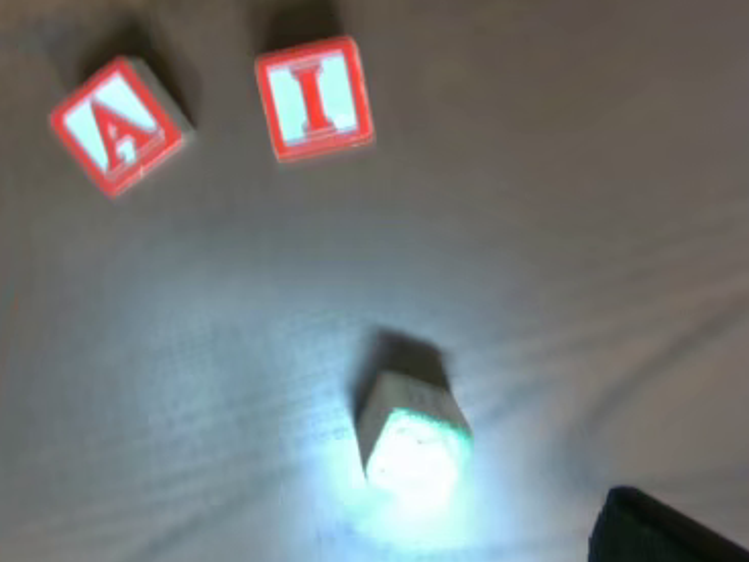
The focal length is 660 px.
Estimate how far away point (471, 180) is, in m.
0.230
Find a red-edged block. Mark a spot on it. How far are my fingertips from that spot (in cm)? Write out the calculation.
Where the fingertips would meet: at (277, 519), depth ≈ 9.5 cm
Red-edged block: at (308, 74), depth ≈ 18.9 cm
Ahead = object depth − fingertip depth = 18.9 − 9.5 = 9.4 cm
Right of the fingertips ≈ 0.8 cm
Down from the fingertips ≈ -9.4 cm
Straight-line distance = √(ahead² + right² + down²) = √(9.4² + 0.8² + (-9.4)²) = 13.3 cm
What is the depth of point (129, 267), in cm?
23.8
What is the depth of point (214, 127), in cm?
22.4
